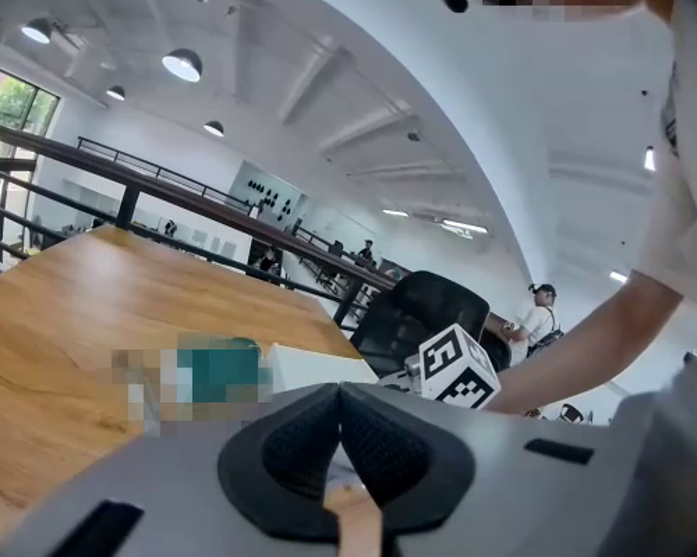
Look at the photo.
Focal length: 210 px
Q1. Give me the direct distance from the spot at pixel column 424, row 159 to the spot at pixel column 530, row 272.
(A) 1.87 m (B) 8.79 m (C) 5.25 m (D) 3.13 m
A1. (D)

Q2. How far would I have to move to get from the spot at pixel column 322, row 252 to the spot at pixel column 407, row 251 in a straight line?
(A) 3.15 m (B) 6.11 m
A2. (B)

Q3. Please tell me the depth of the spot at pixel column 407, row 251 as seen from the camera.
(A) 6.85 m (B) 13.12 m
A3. (A)

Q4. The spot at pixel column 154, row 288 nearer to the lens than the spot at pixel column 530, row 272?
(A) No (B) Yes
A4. (B)

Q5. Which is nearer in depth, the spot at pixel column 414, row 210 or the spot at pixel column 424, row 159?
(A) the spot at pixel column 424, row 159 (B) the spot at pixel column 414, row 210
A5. (A)

